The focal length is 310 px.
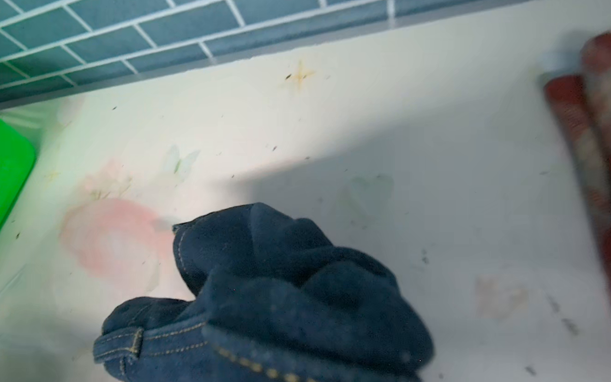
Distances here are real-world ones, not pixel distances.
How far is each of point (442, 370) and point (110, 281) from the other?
29.1cm

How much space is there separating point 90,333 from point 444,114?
360 millimetres

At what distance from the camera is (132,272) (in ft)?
0.940

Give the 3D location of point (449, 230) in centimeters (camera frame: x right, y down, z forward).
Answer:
(9.9, 2.6, 22.5)

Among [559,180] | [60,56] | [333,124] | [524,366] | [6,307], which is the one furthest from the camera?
[60,56]

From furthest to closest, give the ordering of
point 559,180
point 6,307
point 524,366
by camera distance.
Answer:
1. point 6,307
2. point 559,180
3. point 524,366

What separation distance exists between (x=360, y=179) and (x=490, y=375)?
0.143 meters

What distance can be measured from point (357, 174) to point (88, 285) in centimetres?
28.1

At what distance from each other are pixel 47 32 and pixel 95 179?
0.631 feet

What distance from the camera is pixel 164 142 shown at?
1.097ft

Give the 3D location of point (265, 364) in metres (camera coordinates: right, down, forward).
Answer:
(-0.009, 0.037, 0.071)

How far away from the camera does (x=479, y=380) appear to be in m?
0.192

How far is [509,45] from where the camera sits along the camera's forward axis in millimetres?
260

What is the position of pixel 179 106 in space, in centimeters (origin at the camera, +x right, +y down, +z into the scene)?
(-14.5, -9.0, 34.7)

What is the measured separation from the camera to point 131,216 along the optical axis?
0.311m

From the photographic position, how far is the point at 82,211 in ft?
1.097

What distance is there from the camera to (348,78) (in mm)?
293

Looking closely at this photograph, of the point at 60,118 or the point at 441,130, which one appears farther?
the point at 60,118

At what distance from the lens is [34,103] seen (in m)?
0.466

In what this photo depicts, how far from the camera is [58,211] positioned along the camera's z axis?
1.137 feet

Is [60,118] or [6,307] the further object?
[60,118]

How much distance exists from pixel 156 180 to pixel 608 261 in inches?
14.05

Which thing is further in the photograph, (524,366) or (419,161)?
(419,161)
